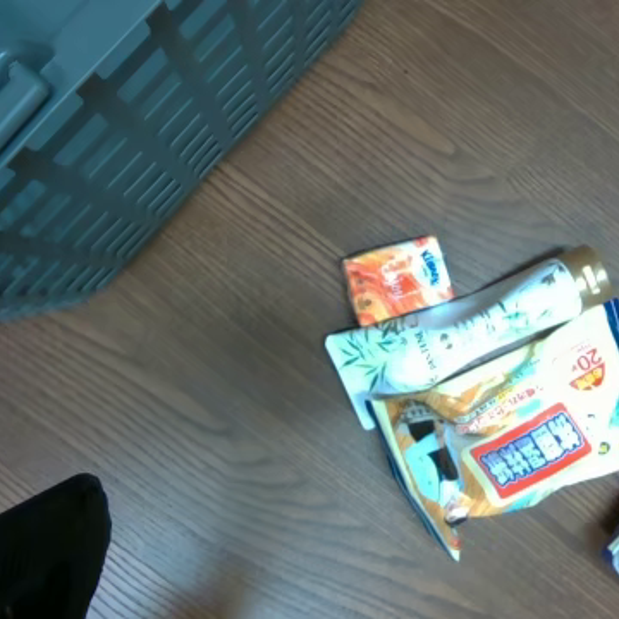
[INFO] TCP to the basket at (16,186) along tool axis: 142 millimetres
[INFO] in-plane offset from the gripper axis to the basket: 146 millimetres left, 21 millimetres up
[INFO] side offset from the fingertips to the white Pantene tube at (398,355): 2 millimetres right
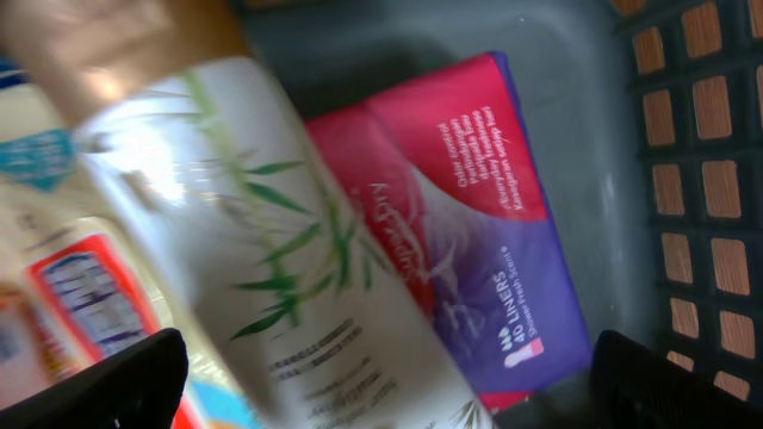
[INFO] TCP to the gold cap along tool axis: 14 millimetres
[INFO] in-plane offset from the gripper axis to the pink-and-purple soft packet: 14 millimetres right, 36 millimetres up
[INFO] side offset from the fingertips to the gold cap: 57 millimetres left
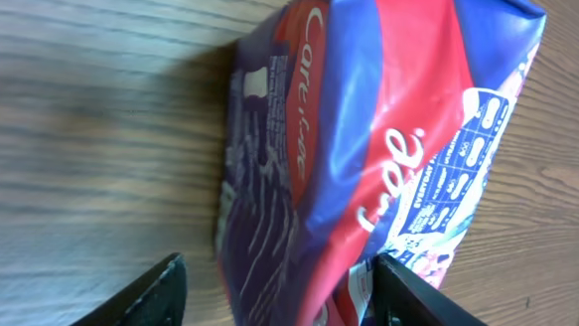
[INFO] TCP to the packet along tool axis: 5 millimetres
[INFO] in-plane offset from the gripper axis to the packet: 24 millimetres right, 58 millimetres up
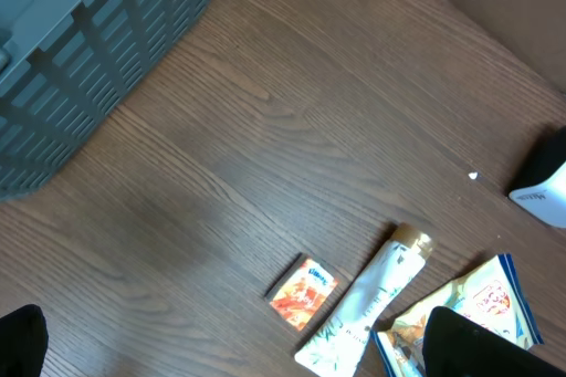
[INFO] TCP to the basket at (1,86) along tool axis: 140 millimetres
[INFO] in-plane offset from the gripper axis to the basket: 130 millimetres left, 41 millimetres up
